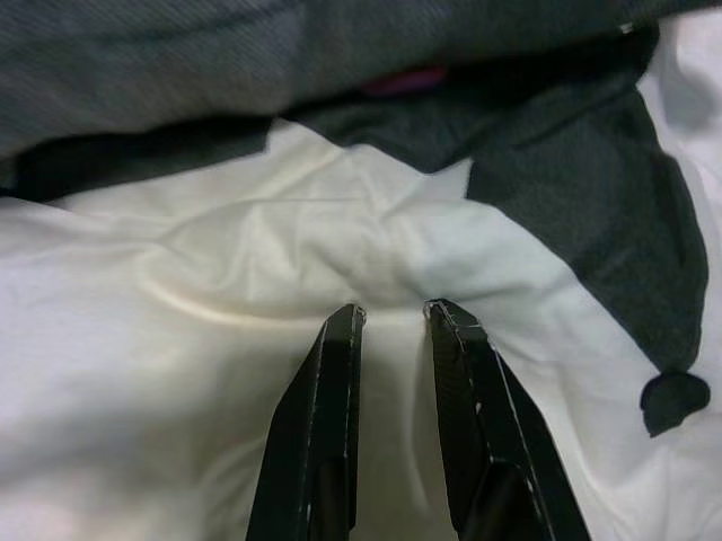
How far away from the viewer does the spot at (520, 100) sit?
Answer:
129 mm
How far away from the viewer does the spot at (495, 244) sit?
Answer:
109 mm
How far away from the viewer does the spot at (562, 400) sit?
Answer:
110 mm
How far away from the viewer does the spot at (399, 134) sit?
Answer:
125 mm
